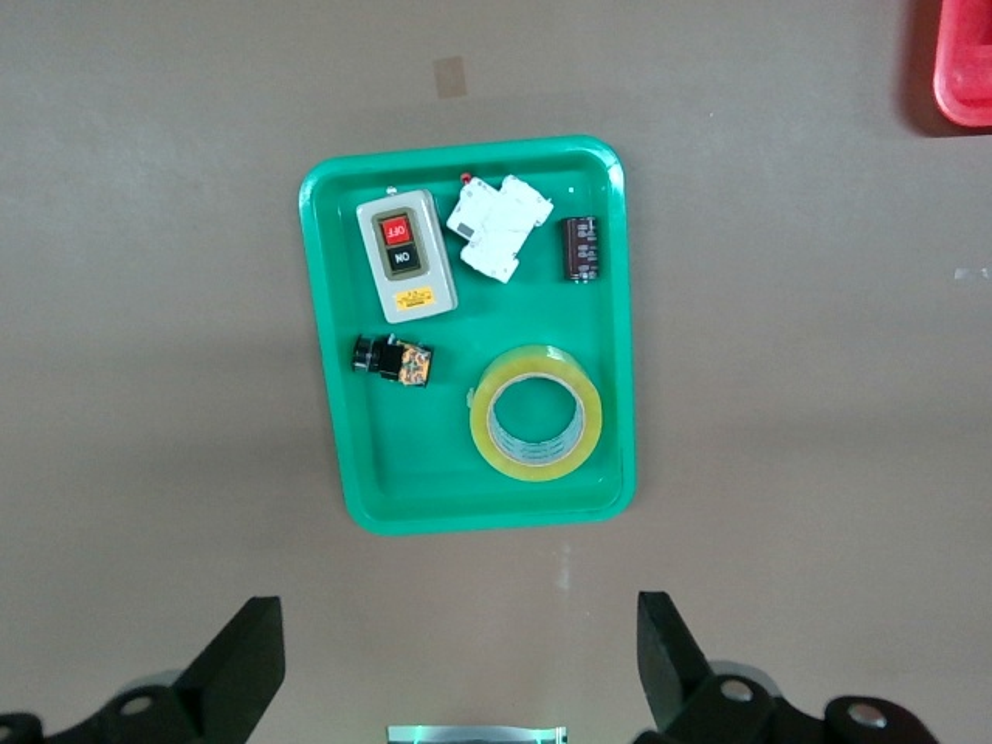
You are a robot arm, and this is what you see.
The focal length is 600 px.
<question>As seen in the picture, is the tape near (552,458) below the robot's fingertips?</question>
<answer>no</answer>
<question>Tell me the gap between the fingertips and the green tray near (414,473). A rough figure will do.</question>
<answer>roughly 411 millimetres</answer>
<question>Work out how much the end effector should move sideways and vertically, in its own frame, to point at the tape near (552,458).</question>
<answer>55 millimetres right / 38 millimetres down</answer>
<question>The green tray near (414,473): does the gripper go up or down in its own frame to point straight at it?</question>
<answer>down</answer>
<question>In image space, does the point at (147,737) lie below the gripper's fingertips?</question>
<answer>yes</answer>
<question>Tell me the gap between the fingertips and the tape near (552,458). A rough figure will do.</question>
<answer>roughly 362 millimetres</answer>
